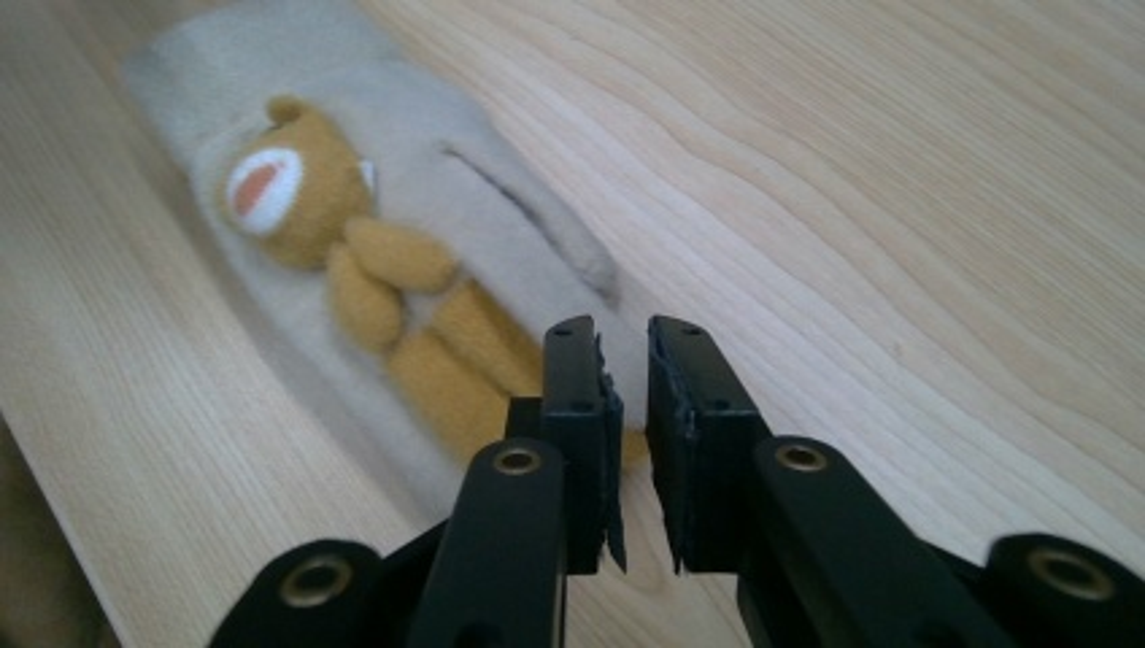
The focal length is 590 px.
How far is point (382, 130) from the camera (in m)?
0.164
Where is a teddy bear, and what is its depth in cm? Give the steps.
Location: (414, 311)
Edges: (333, 317), (420, 232)
Size in pixels = sqrt((420 - 333)**2 + (317 - 232)**2) = 122 px
Physical size ~ 3.2 cm
Depth = focal length * physical size / size in pixels = 590 * 3.2 / 122 = 15.5 cm
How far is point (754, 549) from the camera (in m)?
0.073
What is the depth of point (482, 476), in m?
0.067
